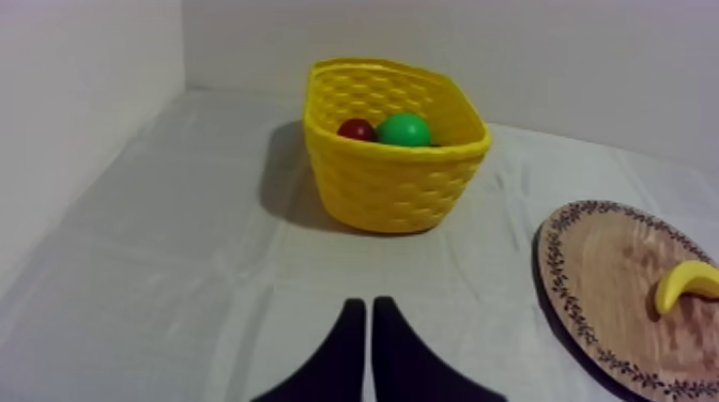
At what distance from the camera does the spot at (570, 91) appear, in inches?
24.5 inches

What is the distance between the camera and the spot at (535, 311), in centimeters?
34.6 centimeters

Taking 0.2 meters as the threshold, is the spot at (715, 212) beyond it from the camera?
yep

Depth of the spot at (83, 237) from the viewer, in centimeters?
37.0 centimeters

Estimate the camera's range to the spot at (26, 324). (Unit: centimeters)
27.2 centimeters

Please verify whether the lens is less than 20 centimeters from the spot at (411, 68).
nope

